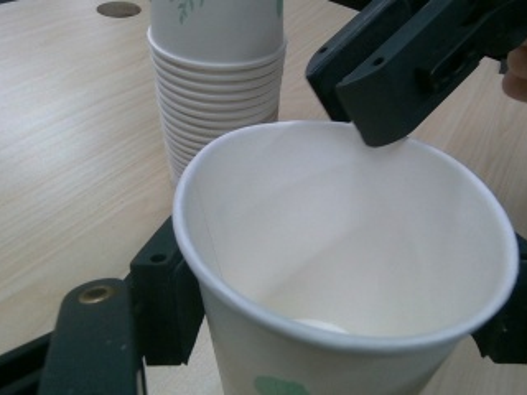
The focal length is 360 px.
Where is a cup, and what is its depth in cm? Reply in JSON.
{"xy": [346, 237], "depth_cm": 10.1}
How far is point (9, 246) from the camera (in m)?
0.201
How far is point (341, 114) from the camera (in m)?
0.095
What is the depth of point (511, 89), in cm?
16.6
